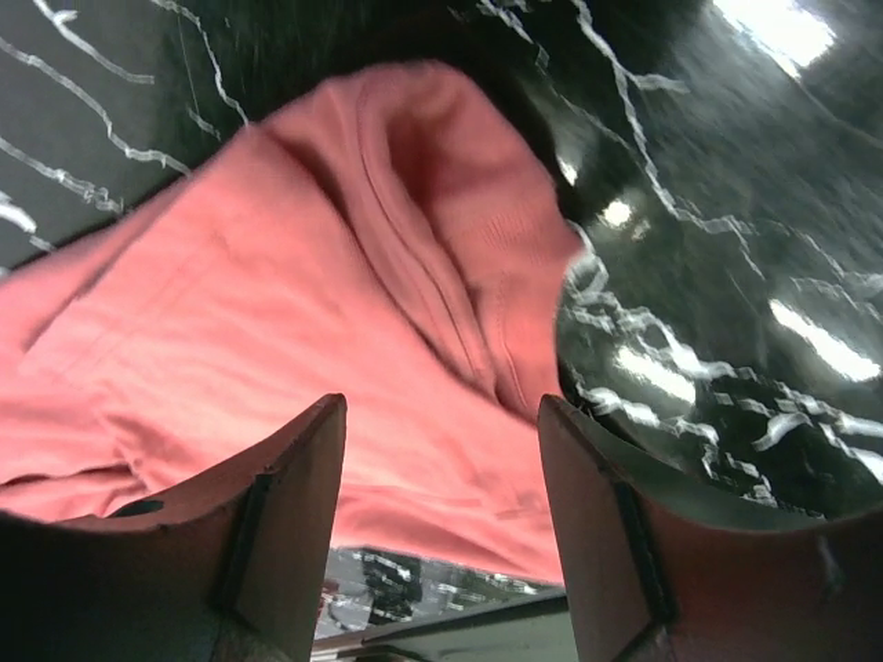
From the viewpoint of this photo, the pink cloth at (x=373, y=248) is 14.4 cm away.
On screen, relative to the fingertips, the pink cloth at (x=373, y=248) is higher.
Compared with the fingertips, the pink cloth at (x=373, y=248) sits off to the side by 1.8 cm left.
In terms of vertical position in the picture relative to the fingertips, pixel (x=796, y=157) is further up.
